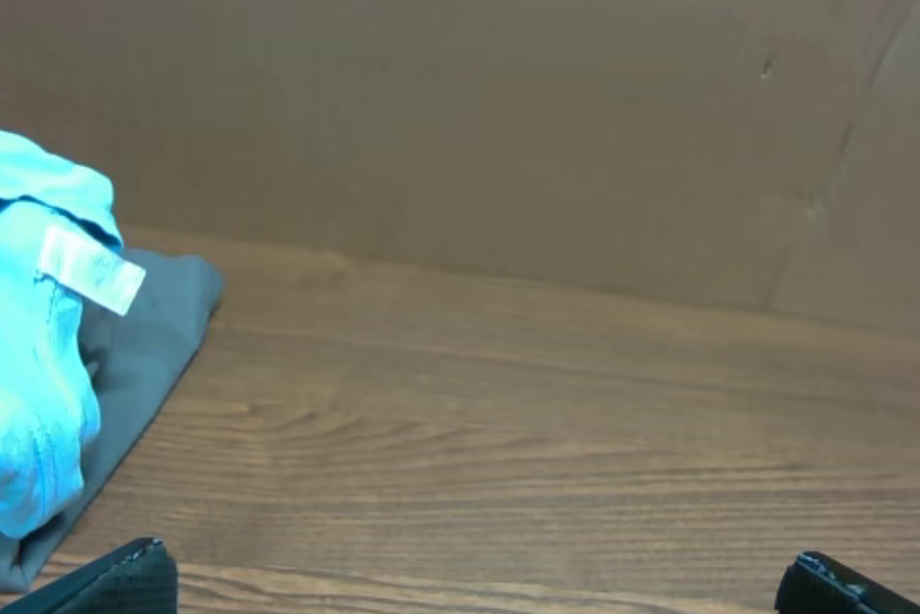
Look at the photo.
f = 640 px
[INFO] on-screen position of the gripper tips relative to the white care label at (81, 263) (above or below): below
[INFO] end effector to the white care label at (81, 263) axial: 22.1cm
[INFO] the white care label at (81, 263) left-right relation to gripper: left
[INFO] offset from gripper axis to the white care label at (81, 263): left 19.4cm, down 2.4cm
